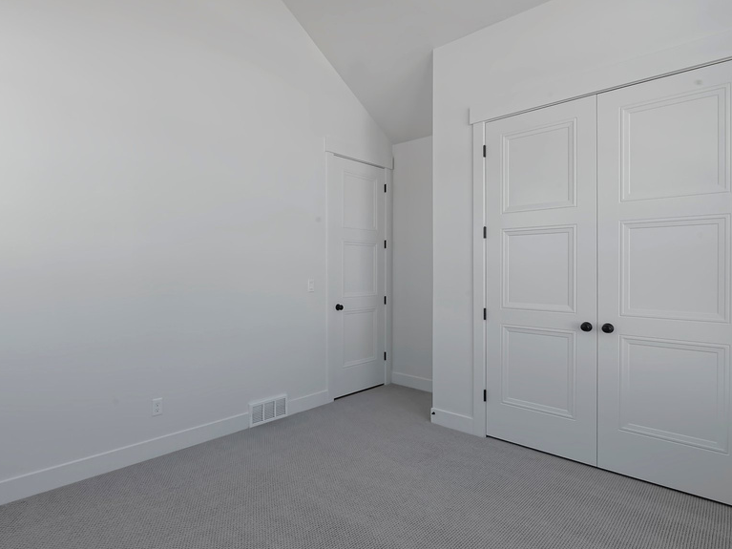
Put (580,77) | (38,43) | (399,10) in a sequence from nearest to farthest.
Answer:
1. (38,43)
2. (580,77)
3. (399,10)

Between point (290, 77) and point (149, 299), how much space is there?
2.26 m

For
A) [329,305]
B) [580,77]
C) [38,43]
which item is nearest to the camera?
[38,43]

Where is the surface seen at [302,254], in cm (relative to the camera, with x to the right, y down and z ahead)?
(-58, -17, 413)

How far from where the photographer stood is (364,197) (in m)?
4.75

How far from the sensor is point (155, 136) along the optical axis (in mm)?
3124

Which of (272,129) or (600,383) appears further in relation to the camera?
(272,129)

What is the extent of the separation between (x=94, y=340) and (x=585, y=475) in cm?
315

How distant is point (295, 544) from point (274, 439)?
138 centimetres

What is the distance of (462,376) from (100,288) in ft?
8.68

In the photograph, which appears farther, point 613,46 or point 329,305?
point 329,305

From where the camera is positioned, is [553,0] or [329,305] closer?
[553,0]

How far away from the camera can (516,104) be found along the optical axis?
11.0ft

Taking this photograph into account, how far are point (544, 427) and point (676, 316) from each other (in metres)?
1.10

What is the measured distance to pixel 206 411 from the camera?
3393 mm

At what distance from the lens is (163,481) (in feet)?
8.87

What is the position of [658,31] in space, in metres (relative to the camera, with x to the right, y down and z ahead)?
(1.65, -1.38, 2.80)

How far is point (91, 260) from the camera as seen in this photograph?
9.15 feet

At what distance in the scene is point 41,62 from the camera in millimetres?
2595

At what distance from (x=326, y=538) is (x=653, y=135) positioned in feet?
9.29

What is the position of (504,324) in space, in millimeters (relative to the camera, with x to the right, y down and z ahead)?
(994, 364, 3442)

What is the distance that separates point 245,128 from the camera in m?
3.71

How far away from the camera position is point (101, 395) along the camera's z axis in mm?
2823
